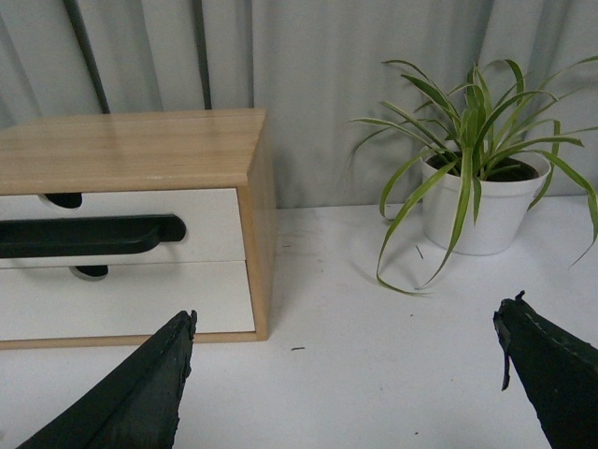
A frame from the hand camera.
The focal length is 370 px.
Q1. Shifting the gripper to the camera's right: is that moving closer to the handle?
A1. no

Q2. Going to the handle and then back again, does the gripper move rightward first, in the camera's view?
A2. no

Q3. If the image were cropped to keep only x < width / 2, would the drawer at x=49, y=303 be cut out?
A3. no

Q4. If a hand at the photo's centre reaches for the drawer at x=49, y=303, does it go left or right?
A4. left

